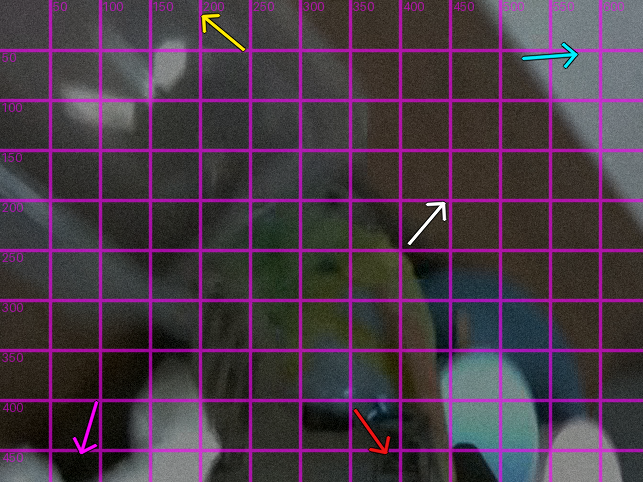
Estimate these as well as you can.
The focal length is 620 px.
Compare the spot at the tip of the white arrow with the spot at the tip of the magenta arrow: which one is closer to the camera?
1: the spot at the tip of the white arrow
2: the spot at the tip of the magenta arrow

2

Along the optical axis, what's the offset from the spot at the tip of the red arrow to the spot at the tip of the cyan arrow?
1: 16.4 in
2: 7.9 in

1

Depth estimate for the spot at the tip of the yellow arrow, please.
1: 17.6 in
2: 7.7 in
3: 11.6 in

3

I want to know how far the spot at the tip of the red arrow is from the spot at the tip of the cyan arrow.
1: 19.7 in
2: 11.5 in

1

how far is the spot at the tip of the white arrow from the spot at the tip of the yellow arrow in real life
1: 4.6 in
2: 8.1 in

2

